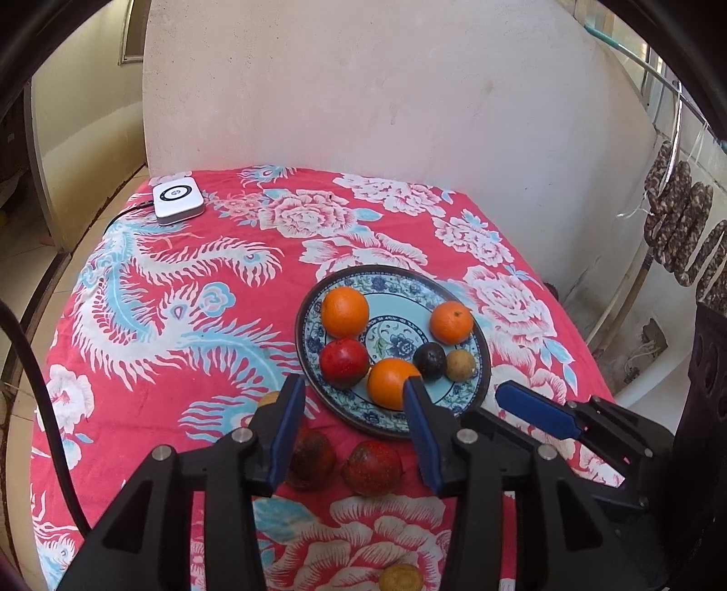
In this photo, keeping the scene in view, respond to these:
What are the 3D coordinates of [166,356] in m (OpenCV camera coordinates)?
(-0.128, 0.032, 0.160)

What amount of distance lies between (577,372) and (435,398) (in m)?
0.200

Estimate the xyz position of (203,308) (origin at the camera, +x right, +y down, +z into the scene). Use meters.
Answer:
(-0.113, -0.002, 0.193)

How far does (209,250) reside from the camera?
23.5cm

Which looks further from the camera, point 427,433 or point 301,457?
point 301,457

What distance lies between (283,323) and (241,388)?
0.060 meters

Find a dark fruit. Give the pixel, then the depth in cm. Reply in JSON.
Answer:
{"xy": [429, 360], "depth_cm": 17.6}

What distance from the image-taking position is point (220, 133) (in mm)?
304

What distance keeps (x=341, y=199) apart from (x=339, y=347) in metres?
0.254

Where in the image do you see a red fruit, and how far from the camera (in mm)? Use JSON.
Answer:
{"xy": [343, 362], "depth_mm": 156}

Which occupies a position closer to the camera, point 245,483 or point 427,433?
point 245,483

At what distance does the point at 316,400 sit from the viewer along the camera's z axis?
16.8cm

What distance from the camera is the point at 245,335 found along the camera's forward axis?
0.187m

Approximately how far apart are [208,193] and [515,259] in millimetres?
437

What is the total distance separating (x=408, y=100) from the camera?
1.062 feet

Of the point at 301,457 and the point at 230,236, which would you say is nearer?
the point at 301,457

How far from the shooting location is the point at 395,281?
0.796ft

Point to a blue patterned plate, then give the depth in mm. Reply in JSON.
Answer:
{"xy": [395, 422], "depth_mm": 161}

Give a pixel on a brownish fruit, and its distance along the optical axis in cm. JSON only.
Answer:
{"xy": [460, 364], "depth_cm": 17.8}

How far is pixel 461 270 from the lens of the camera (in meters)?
0.296

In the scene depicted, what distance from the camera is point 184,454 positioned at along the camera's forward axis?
68 millimetres
